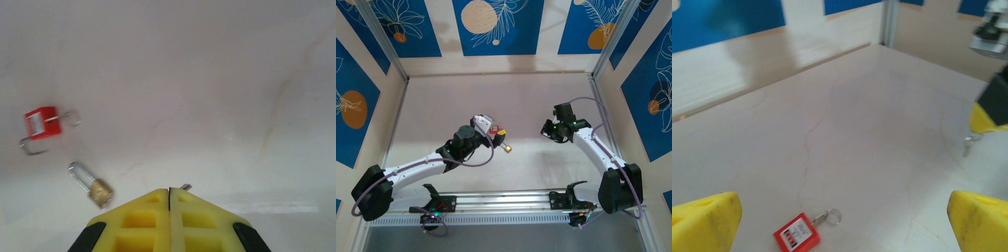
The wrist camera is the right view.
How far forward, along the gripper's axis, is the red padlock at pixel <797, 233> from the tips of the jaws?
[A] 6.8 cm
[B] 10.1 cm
[B]
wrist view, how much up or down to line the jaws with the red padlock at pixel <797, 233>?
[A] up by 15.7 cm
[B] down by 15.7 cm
[B]
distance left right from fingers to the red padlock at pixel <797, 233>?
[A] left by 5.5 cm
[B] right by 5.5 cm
[A]
